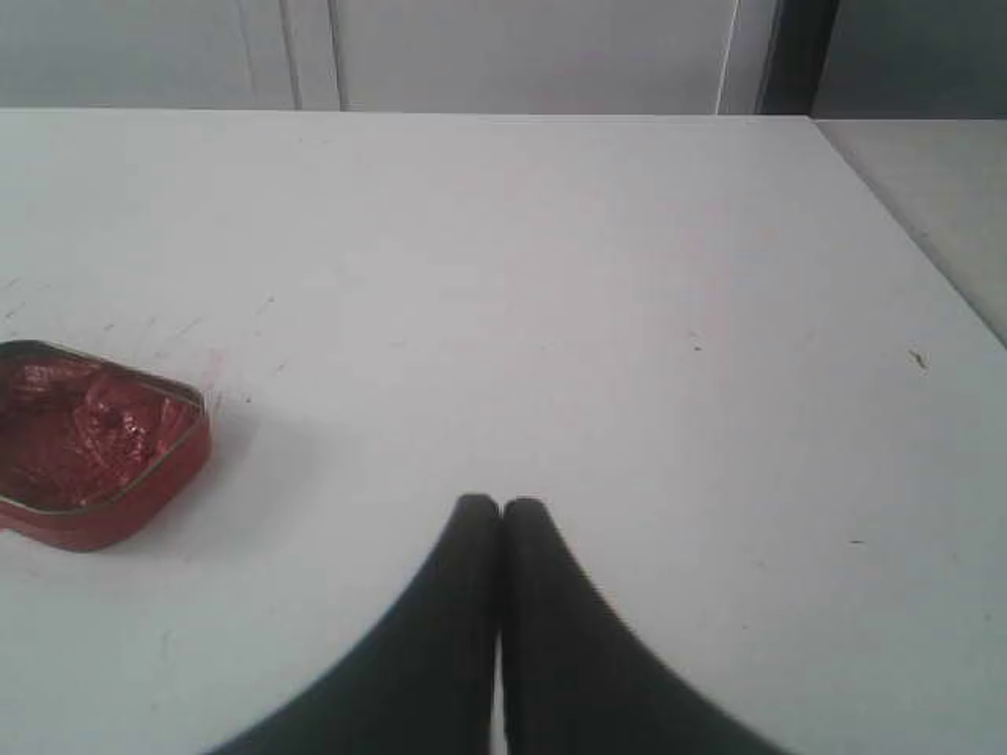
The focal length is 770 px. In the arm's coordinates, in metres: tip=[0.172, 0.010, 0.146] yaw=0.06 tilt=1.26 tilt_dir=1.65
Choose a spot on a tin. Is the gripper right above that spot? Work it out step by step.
Tin: at (87, 445)
Spot straight below the gripper: below the image
Gap right in the image ≈ -0.117 m
Gap up in the image ≈ 0.081 m
Image right, in the arm's axes = (cos(yaw), sin(yaw)) = (cos(0.06), sin(0.06)) = (0.998, 0.060)
Image up, in the arm's axes = (-sin(yaw), cos(yaw)) = (-0.060, 0.998)
Move = gap right · image right + gap up · image up = -0.117 · (0.998, 0.060) + 0.081 · (-0.060, 0.998) = (-0.122, 0.074) m
Target = tip + move = (0.172, 0.010) + (-0.122, 0.074) = (0.050, 0.084) m
Length of the move = √((-0.122)² + 0.074²) = 0.143 m
Lined up (within 0.02 m)? 0.143 ≥ 0.02, so no
